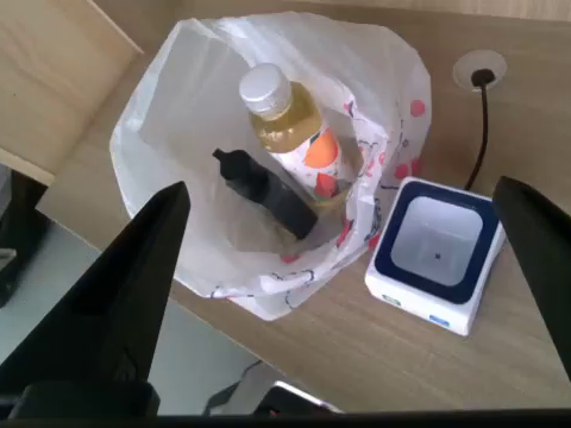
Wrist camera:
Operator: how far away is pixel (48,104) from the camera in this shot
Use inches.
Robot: Around 25.8 in
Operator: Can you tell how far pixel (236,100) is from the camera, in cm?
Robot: Around 47.2 cm
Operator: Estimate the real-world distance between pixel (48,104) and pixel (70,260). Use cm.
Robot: Around 110.8 cm
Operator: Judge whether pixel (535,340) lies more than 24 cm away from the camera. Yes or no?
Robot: Yes
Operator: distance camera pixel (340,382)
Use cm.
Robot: Around 36.6 cm
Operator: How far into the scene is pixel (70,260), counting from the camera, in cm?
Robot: Around 159.4 cm
